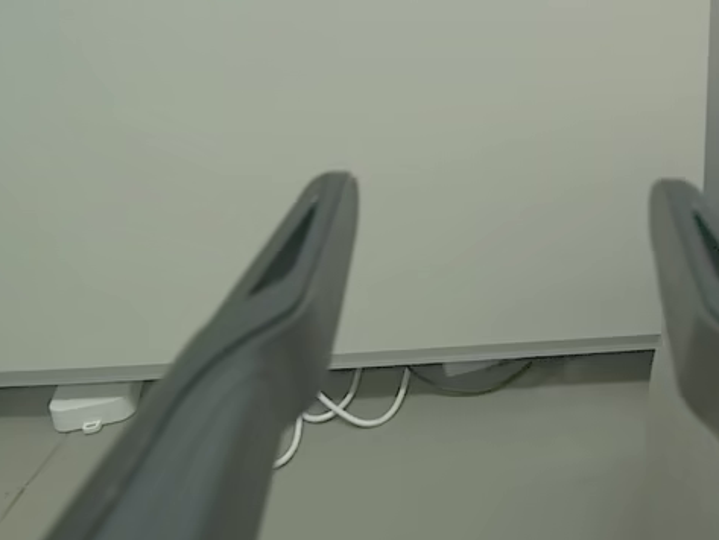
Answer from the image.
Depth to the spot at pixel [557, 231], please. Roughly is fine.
79 centimetres.
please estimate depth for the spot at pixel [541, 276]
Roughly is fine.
82 centimetres or so.
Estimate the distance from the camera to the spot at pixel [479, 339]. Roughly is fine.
I'd say 88 centimetres.
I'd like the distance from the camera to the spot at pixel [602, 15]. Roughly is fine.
The depth is 66 centimetres.
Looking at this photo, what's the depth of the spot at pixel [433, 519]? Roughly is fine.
I'd estimate 79 centimetres.
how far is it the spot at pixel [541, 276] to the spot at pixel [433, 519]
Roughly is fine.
27 centimetres or so.
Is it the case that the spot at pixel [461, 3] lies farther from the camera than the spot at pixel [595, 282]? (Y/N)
N.
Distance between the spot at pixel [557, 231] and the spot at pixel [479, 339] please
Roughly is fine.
My estimate is 16 centimetres.
